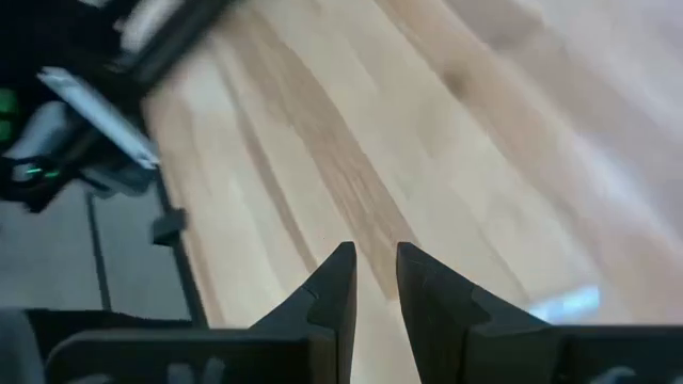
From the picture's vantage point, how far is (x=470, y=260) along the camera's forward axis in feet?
0.807

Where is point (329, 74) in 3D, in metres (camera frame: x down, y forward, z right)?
(-0.117, 0.339, -0.013)

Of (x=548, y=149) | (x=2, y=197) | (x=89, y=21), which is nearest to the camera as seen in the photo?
(x=548, y=149)

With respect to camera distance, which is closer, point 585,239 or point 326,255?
point 585,239

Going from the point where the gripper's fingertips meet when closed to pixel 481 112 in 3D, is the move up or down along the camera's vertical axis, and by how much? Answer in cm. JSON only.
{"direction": "up", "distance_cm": 8.0}

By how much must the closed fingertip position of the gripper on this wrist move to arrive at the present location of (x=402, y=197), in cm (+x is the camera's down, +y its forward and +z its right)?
(-1.5, 17.0, 3.8)

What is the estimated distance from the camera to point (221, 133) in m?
0.393

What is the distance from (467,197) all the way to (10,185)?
637 mm

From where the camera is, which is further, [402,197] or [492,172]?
[402,197]

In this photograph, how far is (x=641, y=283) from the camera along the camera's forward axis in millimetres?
201

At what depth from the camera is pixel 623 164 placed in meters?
0.216

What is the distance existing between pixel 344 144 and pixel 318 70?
88mm

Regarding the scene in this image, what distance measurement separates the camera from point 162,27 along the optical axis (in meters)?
0.461

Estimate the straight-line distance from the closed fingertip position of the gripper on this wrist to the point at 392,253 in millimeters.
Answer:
169

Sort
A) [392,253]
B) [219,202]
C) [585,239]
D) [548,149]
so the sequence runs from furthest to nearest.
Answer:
[219,202]
[392,253]
[548,149]
[585,239]

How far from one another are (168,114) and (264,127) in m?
0.170

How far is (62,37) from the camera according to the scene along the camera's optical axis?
38.8cm

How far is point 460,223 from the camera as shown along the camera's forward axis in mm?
254

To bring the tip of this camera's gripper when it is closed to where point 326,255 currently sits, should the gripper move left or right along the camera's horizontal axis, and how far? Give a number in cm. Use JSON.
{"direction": "left", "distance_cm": 2.5}

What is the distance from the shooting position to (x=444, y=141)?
0.273 meters

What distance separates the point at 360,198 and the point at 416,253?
0.199 m

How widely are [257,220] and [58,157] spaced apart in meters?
0.390

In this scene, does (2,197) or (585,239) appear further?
(2,197)

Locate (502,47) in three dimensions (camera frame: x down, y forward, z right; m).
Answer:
(-0.113, 0.267, 0.124)

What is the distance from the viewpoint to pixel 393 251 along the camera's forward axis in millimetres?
273

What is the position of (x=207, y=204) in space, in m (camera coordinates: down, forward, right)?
(0.012, 0.379, -0.148)

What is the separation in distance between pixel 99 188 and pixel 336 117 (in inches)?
15.62
